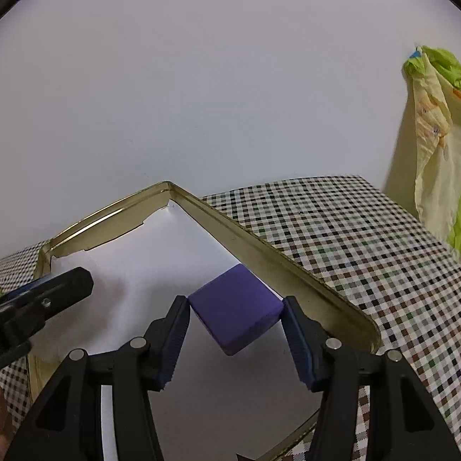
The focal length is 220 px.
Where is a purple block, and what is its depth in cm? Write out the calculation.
Pixel: (236, 307)
Edge pixels: (206, 328), (266, 286)
Size in the image = sqrt((266 - 206)**2 + (328 - 286)**2) = 73 px
Actual size ~ 3.8 cm
Distance from the camera = focal length * actual size / size in the image = 220 * 3.8 / 73 = 11.5 cm
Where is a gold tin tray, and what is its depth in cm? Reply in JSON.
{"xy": [344, 322], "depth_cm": 10.9}
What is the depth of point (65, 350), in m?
0.125
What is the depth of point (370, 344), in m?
0.090
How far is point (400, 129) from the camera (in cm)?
29.0
